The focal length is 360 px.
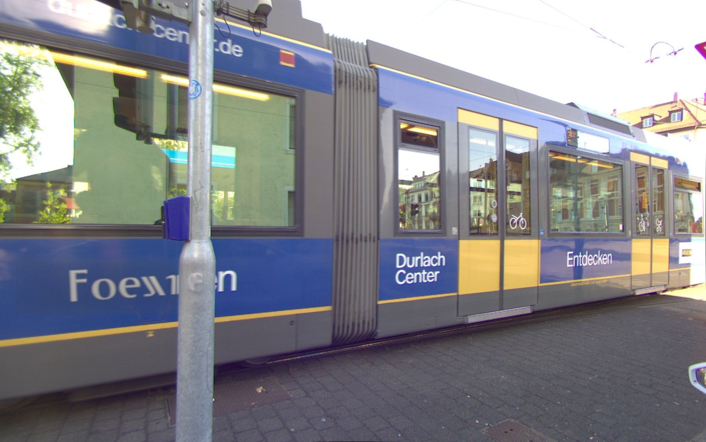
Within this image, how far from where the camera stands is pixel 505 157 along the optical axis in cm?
476

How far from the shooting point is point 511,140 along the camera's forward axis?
4.76 meters

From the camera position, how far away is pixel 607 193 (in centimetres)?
617

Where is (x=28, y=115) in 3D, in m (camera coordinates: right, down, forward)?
(-2.41, -0.76, 2.66)

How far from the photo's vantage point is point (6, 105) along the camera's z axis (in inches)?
154

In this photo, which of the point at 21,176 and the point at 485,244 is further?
the point at 485,244

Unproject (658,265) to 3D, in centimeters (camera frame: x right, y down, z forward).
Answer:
(591, 78, 705)

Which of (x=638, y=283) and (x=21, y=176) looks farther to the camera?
(x=638, y=283)

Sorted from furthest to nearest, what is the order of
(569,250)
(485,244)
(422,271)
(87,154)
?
(569,250), (485,244), (422,271), (87,154)

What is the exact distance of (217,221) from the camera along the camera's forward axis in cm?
302

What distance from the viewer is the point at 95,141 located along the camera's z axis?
112 inches

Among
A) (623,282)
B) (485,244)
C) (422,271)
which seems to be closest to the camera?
(422,271)

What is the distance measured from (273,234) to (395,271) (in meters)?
1.33

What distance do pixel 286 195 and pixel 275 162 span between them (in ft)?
0.91

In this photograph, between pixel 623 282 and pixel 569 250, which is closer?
pixel 569 250

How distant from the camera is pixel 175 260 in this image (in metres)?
2.65

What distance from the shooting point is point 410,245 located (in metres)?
3.83

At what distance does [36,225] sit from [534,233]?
207 inches

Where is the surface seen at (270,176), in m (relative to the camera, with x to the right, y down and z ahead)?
(-0.72, -0.38, 3.07)

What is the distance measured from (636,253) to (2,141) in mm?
8581

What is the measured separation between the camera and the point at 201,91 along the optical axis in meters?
1.70

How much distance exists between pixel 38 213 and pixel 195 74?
1.97 metres

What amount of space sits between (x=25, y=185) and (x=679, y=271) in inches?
412
